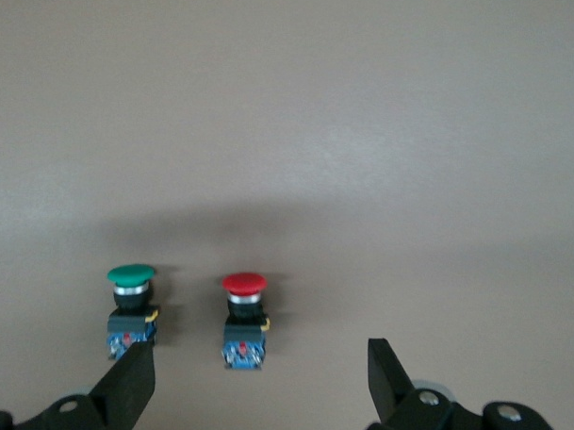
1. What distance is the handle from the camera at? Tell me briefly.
I don't see any handle in this image.
